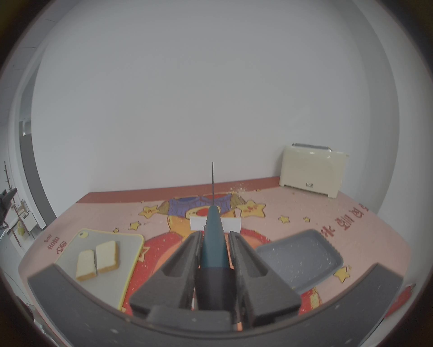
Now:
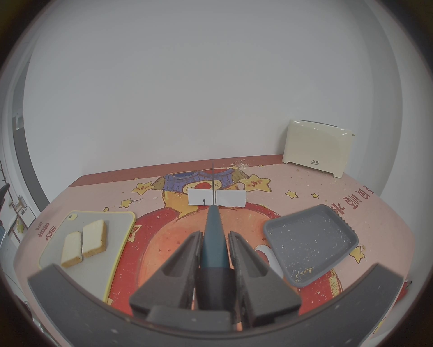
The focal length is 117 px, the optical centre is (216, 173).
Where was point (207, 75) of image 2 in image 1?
[207, 105]
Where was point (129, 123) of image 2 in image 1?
[136, 148]
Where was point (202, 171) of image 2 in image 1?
[203, 196]
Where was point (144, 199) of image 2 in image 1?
[151, 222]
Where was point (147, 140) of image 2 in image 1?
[152, 165]
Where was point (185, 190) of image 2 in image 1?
[187, 216]
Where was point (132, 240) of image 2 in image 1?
[142, 260]
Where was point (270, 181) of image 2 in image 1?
[265, 207]
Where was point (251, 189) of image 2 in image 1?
[247, 215]
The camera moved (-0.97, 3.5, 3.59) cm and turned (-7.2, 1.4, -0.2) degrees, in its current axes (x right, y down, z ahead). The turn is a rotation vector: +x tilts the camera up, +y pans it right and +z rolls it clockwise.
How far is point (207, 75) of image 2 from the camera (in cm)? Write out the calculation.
Match in image 1: (207, 105)
Lens distortion: too large to triangulate
Depth by eye ≈ 31.5 cm
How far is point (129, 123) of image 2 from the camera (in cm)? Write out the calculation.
Match in image 1: (136, 148)
Lens distortion: too large to triangulate
Depth by eye ≈ 35.0 cm
